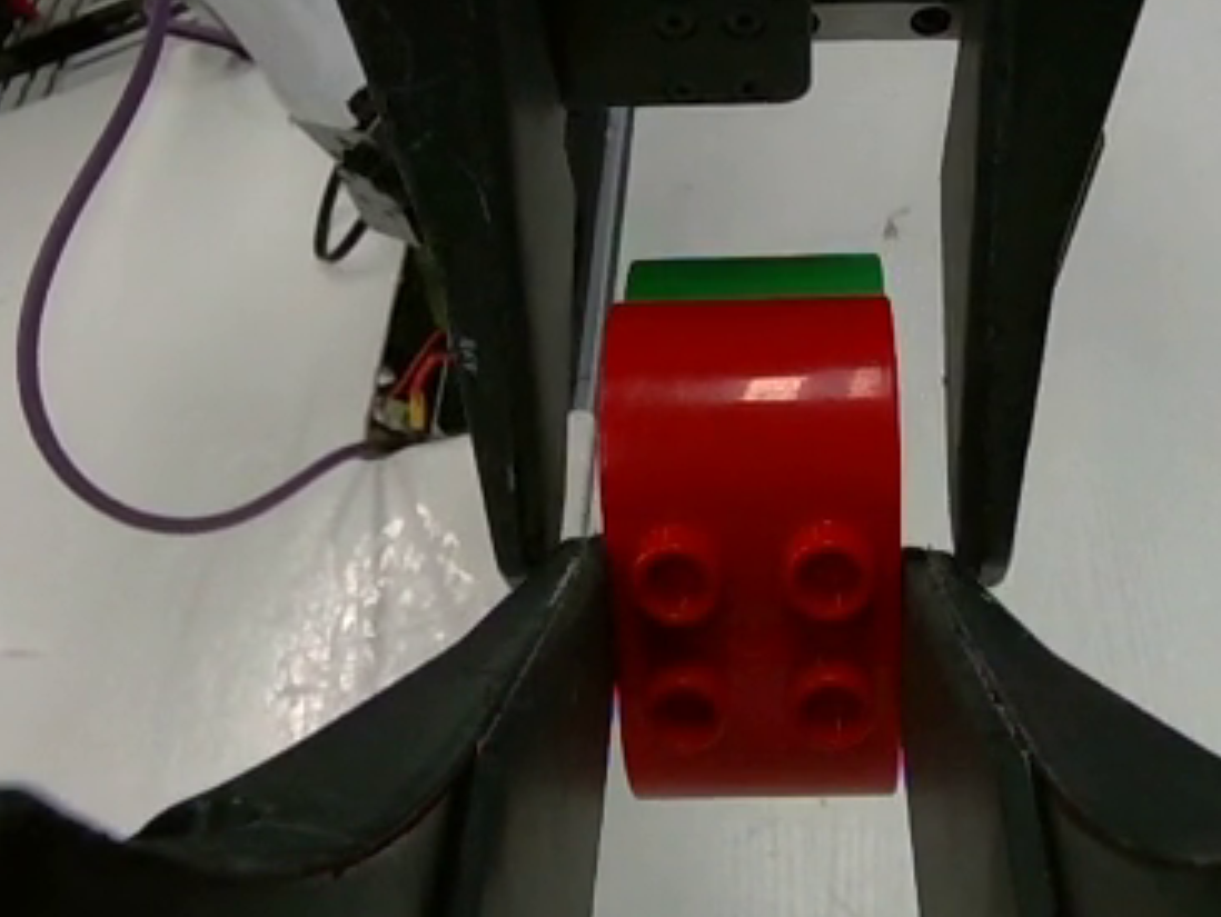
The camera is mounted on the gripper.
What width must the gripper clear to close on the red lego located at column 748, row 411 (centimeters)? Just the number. 3.1
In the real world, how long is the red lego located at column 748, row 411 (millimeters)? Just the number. 57
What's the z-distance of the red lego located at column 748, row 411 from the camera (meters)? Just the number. 0.138
